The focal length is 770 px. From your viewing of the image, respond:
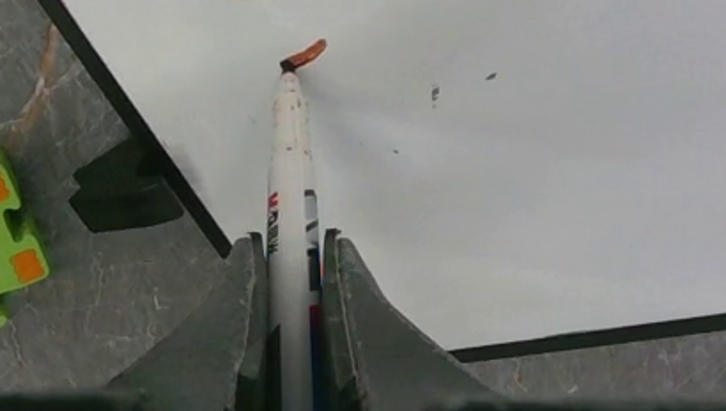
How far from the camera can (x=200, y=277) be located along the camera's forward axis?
0.251 m

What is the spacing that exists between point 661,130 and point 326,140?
0.076 metres

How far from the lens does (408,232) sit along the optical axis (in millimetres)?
203

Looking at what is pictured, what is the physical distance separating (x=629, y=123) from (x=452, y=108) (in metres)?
0.038

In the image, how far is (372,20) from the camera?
165 millimetres

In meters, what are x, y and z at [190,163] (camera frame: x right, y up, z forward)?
(-0.047, 0.011, 0.202)

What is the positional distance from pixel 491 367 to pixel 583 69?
18.8cm

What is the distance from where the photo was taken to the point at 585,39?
158 millimetres

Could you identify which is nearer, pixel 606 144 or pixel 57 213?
pixel 606 144

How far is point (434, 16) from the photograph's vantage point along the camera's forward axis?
0.161m

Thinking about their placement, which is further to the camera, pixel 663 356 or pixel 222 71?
pixel 663 356

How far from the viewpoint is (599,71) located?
162 millimetres

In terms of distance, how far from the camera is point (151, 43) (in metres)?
0.180

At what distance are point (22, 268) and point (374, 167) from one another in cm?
10.1

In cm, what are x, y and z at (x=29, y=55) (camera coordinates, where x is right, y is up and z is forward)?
(-9.2, 4.1, 20.4)

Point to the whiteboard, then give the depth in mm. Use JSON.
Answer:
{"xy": [625, 94], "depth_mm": 165}

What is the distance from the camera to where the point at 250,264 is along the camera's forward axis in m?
0.121

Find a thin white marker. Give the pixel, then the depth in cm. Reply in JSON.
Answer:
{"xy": [289, 156], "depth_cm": 15.6}

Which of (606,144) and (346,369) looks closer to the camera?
(346,369)
